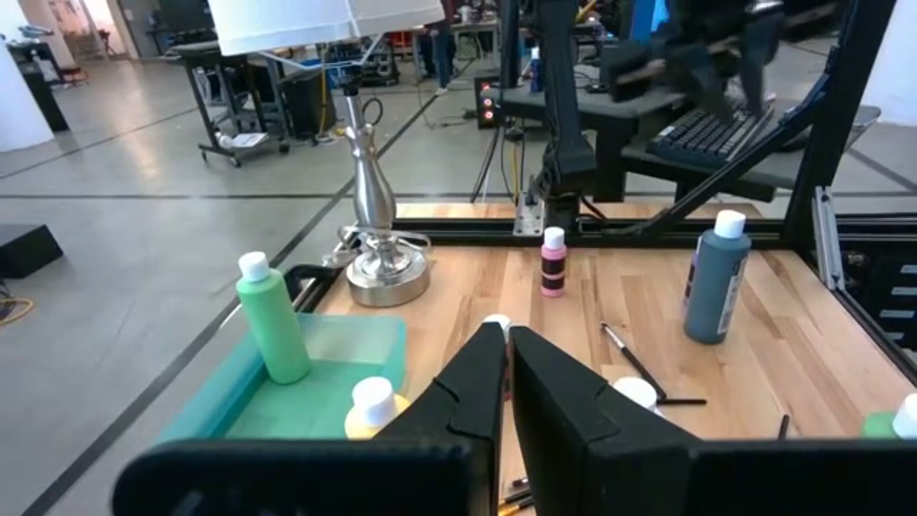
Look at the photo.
Prompt: Tell me which way, left or right, the TCP should go for the green bottle at [260, 287].
Response: I'd say left.

Prompt: What's the approach distance from the fingertips to the green bottle at [260, 287]? (in millimetres)
Response: About 276 millimeters along the axis.

